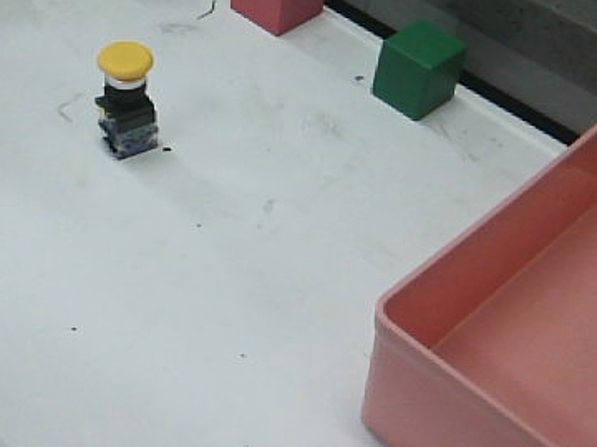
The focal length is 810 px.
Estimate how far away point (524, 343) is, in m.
0.52
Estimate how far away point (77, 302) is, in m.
0.53
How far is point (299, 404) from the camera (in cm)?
49.0
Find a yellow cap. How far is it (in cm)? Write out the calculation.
Location: (126, 62)
Endpoints: (98, 61), (153, 61)
Span in the image = 153 - 98 = 55 px
Actual span ~ 3.7 cm
Distance from the camera = focal length * actual span / span in the image = 810 * 3.7 / 55 = 54.5 cm
